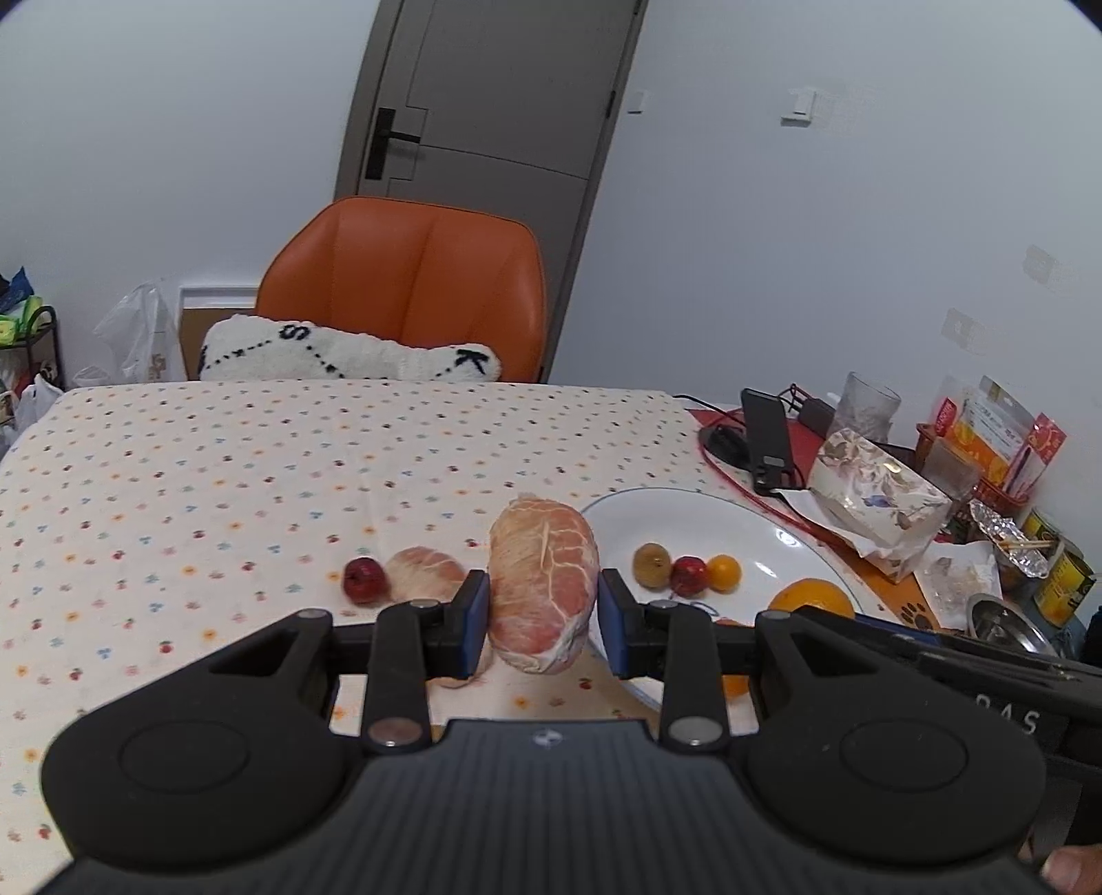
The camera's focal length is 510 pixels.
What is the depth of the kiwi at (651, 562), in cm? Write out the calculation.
Actual size: about 2.9 cm
Edges: (650, 589), (653, 543)
Size in pixels = sqrt((653 - 650)^2 + (589 - 543)^2) = 46 px
Distance from the camera = focal length * actual size / size in pixels = 510 * 2.9 / 46 = 32.2 cm
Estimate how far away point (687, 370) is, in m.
1.31
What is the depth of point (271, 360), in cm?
64.9
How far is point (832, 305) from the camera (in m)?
0.89
